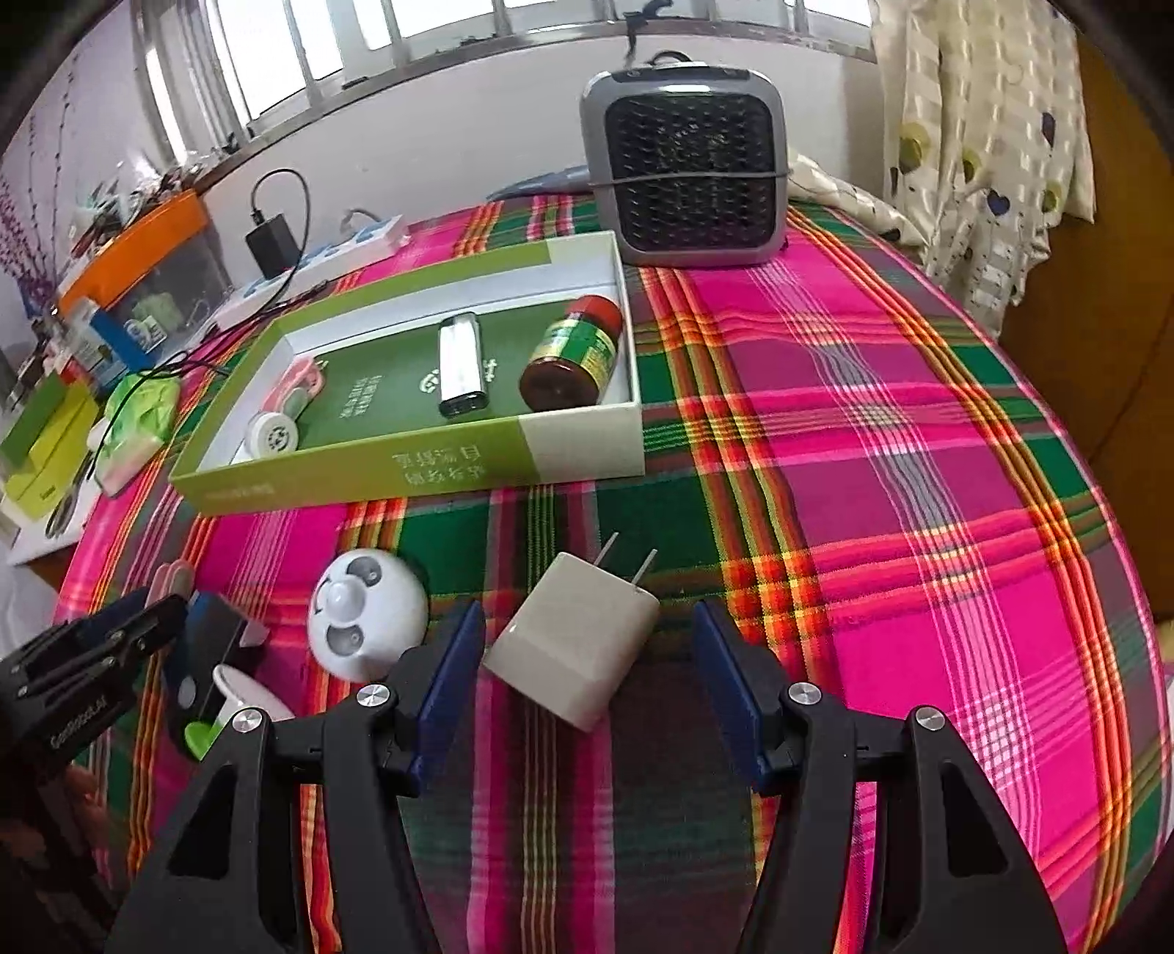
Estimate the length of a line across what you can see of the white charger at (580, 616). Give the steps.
Physical span ≈ 3.2 cm
Endpoints: (535, 587), (637, 653)
Apparent span = √((637 − 535)² + (653 − 587)²) = 121 px
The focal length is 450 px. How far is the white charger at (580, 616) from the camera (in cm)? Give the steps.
Distance = focal length × physical span ÷ apparent span = 450 × 3.2 ÷ 121 = 11.9 cm
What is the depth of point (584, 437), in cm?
14.3
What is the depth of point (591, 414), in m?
0.136
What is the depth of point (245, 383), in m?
0.221
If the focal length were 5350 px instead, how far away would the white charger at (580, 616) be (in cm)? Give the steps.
Distance = focal length × physical span ÷ apparent span = 5350 × 3.2 ÷ 121 = 141.5 cm
